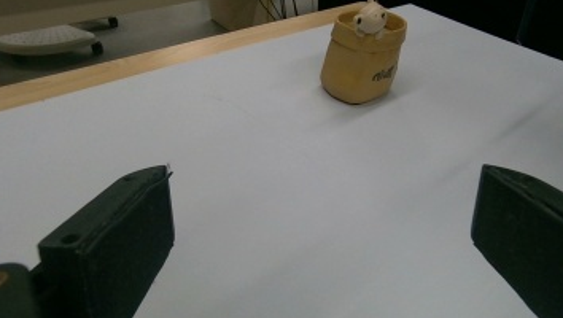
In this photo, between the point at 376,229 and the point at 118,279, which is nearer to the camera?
the point at 118,279

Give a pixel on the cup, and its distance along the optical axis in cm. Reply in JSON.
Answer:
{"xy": [363, 58], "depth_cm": 33.6}

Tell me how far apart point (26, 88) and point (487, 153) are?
0.507 m

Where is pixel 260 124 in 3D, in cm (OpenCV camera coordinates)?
(-2.1, -3.3, 33.9)

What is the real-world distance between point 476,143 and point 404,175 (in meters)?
0.095

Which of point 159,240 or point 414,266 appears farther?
point 414,266

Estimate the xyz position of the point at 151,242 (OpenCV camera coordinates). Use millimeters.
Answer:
(-31, 20, 83)

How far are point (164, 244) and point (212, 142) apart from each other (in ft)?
0.768

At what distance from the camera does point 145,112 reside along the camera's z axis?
13.74 inches

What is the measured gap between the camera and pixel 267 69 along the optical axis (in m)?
0.425

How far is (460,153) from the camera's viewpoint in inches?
12.49

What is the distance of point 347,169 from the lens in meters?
0.297

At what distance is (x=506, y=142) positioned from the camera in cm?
33.2

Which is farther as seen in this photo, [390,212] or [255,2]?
[255,2]

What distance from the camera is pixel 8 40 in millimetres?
1578

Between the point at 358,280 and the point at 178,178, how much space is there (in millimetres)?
159

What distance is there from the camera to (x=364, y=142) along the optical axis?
325 mm

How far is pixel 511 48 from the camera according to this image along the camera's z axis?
502 mm
